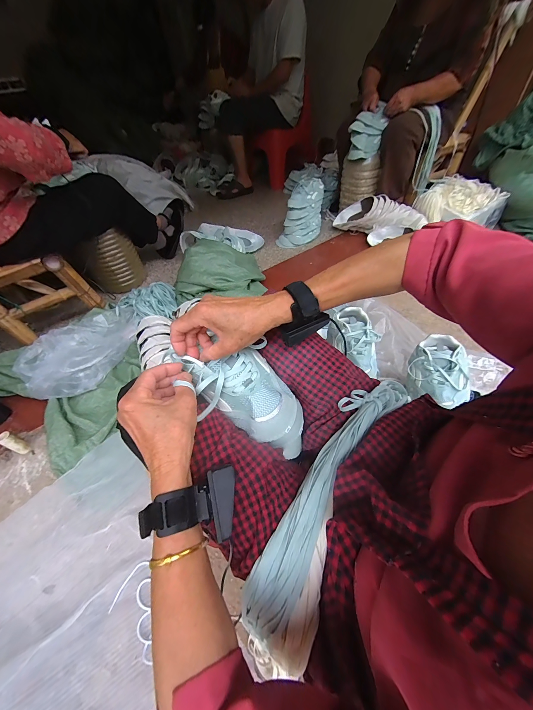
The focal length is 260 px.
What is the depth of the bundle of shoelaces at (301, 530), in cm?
32.4
